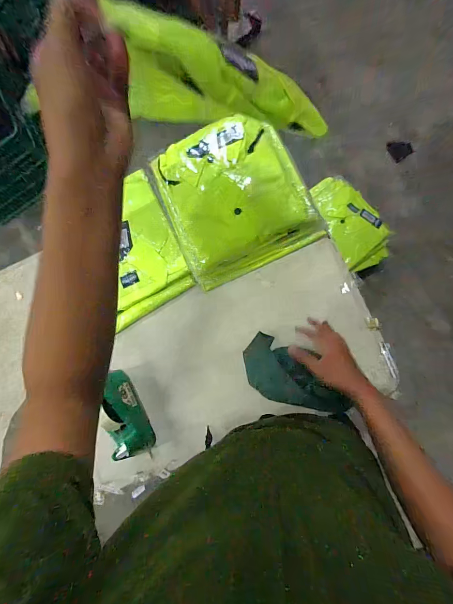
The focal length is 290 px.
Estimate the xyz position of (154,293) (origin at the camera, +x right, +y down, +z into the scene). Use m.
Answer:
(-0.178, -0.020, 0.718)

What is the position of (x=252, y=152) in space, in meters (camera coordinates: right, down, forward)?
(0.059, -0.337, 0.655)

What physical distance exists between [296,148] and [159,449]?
4.858 ft

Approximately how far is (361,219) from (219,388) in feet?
2.730

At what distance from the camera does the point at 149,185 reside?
2.558 ft

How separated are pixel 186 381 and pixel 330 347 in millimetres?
350

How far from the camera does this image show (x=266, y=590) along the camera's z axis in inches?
12.81

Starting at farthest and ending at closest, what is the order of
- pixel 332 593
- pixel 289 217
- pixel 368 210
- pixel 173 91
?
pixel 368 210
pixel 289 217
pixel 332 593
pixel 173 91

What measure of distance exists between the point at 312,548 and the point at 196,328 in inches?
18.32

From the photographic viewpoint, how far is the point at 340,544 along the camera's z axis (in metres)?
0.346

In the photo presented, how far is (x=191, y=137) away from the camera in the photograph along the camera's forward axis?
2.214 ft

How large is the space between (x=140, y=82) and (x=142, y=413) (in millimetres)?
650

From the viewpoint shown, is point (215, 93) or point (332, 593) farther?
point (332, 593)

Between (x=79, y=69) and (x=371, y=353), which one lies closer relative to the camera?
(x=79, y=69)

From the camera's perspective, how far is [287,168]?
0.651 meters

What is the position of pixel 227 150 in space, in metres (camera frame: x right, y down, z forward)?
(0.003, -0.345, 0.661)

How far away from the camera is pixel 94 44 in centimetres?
21.3

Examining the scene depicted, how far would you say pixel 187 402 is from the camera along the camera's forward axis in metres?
0.700

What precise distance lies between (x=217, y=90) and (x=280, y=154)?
0.409m

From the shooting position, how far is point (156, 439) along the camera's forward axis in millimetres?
694

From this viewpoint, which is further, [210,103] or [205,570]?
[205,570]

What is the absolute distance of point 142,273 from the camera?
28.95 inches

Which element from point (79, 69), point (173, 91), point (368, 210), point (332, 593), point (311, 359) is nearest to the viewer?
point (79, 69)
